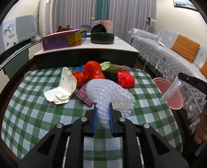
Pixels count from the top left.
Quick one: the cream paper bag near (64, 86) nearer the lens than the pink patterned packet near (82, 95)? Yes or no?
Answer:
No
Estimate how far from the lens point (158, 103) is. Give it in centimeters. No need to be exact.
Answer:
24
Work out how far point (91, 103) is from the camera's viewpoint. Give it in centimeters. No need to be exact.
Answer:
22
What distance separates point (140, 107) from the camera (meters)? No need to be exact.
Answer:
0.23
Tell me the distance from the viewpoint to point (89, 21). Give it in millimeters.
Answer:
1556
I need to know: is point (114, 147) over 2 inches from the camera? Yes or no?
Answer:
Yes
